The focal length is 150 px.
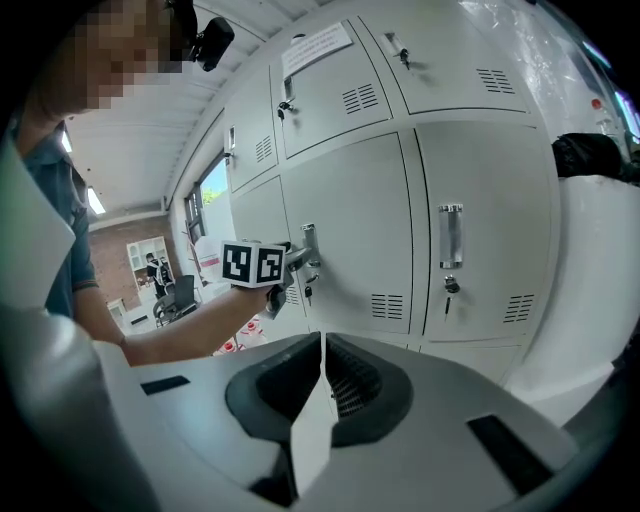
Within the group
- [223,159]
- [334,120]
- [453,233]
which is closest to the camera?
[453,233]

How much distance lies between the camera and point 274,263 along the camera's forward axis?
238 millimetres

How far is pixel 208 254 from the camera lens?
1.312 metres

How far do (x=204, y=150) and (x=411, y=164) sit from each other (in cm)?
248.9

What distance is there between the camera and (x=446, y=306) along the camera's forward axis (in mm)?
212

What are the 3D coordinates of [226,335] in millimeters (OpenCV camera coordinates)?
(-147, 123, 193)

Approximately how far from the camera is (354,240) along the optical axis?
1.038 feet

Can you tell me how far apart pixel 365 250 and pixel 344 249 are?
1.88 inches

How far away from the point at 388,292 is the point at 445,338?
175 millimetres

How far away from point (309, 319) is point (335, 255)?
23.7cm

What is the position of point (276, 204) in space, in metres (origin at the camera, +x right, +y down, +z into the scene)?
(-0.128, -0.144, 0.403)

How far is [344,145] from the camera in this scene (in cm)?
27.4

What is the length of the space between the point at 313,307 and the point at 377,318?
0.600ft

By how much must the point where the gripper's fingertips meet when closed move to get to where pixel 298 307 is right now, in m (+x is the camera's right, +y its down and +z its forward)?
(-0.067, 0.112, 0.355)

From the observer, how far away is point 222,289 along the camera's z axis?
1.389 metres

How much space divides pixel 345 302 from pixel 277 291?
0.575 feet

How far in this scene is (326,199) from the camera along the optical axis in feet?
1.067

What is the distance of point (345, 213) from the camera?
31.2 cm

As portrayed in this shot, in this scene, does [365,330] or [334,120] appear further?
[365,330]

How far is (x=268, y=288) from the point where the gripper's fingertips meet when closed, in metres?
0.180

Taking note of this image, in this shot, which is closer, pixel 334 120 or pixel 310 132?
pixel 334 120

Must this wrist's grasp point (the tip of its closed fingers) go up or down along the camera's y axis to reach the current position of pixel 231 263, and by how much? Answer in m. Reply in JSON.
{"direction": "up", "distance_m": 0.041}

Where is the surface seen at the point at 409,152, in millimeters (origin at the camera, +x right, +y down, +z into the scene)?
(159, -187, 219)

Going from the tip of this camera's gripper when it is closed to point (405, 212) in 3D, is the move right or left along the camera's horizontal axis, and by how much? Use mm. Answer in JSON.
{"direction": "right", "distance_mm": 161}

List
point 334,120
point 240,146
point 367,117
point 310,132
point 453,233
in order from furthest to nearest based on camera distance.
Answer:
1. point 240,146
2. point 310,132
3. point 334,120
4. point 367,117
5. point 453,233

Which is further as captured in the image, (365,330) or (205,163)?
(205,163)

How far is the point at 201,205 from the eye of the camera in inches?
90.65
